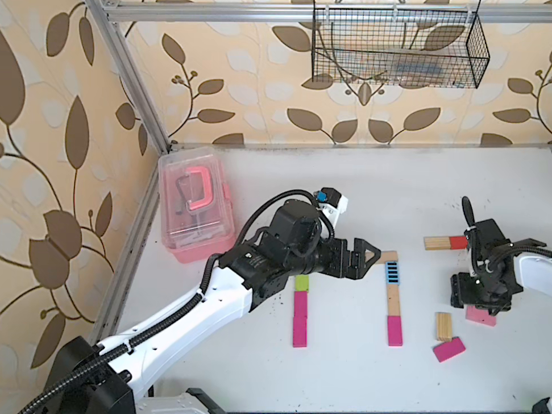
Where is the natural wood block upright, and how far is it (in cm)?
(393, 290), 93.5 cm
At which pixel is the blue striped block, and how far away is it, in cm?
(393, 272), 95.6 cm
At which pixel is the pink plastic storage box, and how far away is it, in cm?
(197, 217), 96.9 cm
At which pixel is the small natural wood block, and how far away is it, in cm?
(443, 319), 88.6 cm
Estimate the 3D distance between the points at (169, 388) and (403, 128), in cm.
86.8
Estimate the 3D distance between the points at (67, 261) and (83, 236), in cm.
6.5
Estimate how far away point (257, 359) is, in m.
1.11
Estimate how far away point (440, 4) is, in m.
0.93
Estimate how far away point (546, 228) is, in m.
1.04
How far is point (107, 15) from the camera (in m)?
0.94
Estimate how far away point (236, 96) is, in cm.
113.6
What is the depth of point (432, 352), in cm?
85.8
